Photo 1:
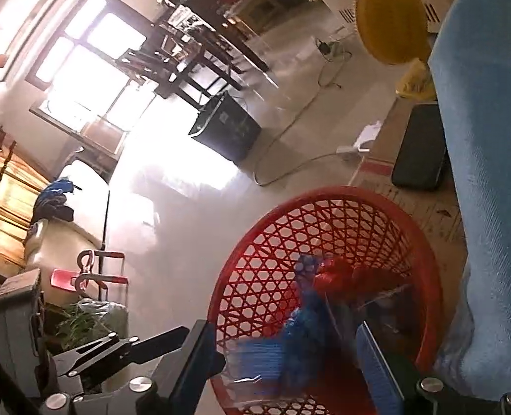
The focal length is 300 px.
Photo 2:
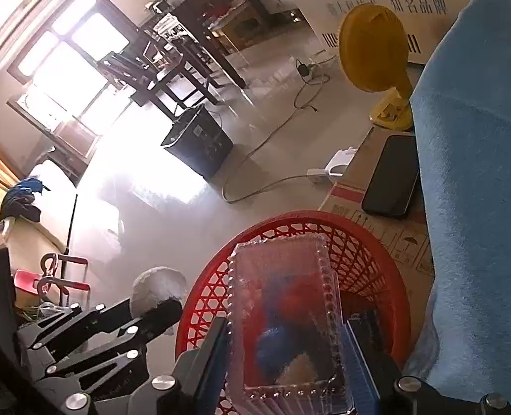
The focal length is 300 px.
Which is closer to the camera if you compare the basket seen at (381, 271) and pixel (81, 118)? basket seen at (381, 271)
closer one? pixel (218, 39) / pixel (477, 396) pixel (477, 396)
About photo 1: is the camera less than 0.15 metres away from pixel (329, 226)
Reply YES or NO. NO.
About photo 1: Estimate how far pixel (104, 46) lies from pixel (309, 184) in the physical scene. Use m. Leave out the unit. 4.61
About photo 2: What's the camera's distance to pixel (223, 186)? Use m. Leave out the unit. 1.50
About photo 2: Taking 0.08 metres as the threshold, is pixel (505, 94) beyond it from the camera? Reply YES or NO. YES.
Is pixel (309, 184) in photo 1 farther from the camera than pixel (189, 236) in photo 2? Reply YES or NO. NO.
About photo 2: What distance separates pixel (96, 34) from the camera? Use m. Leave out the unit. 3.75
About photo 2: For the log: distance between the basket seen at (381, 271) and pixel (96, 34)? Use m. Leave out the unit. 5.25
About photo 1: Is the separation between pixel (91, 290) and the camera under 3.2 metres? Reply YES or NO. YES.
